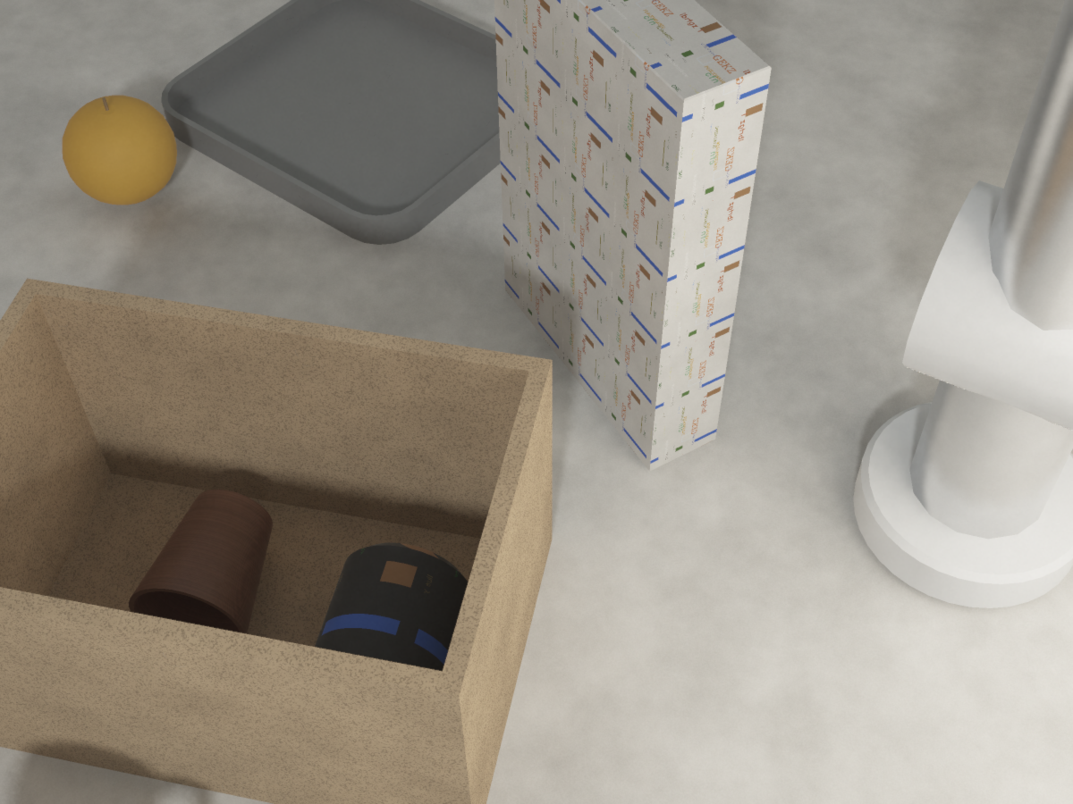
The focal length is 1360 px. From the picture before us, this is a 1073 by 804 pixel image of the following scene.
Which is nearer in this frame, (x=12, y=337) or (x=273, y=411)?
(x=12, y=337)

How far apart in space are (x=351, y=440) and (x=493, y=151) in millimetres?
350

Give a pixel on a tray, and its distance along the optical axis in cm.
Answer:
(349, 111), 111.7 cm

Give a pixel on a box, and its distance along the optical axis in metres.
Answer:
(629,200), 0.748 metres

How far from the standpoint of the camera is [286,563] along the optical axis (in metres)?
0.84

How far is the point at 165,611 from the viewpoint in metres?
0.80

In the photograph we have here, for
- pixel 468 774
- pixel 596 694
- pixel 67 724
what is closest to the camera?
pixel 468 774

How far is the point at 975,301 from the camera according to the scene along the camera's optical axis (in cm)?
67.9

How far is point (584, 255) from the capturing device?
835 millimetres

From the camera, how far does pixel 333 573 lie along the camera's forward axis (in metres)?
0.83

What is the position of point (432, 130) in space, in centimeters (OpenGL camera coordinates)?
(-8.4, 21.9, -110.0)

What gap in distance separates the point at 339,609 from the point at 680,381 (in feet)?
0.81

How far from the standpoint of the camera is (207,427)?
818mm

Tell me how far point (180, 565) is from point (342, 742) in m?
0.16

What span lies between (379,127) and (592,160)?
14.93 inches

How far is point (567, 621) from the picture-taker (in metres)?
0.81

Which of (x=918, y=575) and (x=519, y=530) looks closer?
(x=519, y=530)

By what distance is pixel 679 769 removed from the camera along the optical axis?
752 millimetres

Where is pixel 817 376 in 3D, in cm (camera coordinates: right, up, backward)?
(19.3, 1.7, -93.4)
